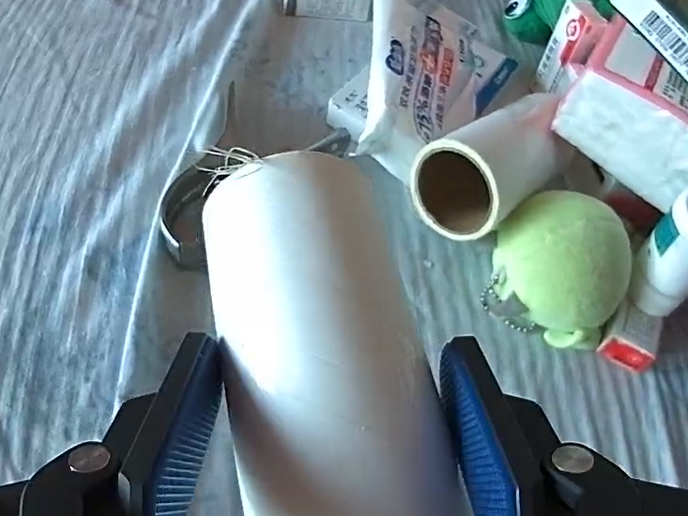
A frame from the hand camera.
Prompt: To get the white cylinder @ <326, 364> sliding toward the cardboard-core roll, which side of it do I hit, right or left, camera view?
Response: left

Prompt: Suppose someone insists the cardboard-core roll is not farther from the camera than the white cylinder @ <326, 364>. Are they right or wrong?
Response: wrong

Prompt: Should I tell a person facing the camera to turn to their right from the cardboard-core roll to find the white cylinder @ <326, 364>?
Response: yes

